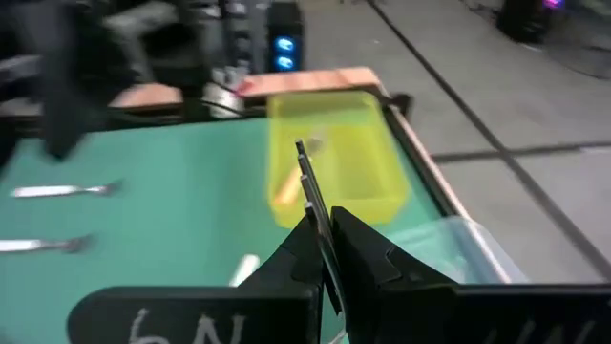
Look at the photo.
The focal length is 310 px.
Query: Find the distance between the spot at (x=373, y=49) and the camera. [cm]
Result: Depth: 279.2cm.
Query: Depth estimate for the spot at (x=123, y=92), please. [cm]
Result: The depth is 18.5cm.
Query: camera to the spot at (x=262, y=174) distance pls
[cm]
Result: That's 51.1cm.
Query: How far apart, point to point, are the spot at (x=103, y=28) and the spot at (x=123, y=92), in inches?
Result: Best guess: 1.5in.
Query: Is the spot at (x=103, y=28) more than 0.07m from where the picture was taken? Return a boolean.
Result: True
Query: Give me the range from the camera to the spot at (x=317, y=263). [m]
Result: I'd estimate 0.068m.
